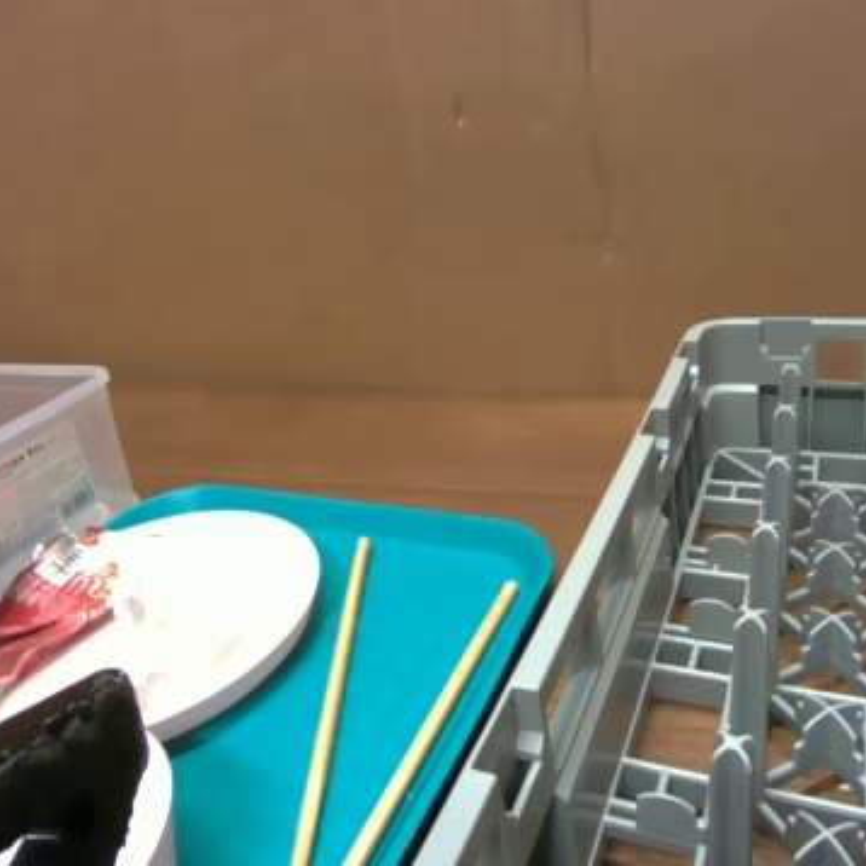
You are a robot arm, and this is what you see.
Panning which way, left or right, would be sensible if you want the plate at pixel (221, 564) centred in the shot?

left

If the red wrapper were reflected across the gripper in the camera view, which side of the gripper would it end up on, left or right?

right

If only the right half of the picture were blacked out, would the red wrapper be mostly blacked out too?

no

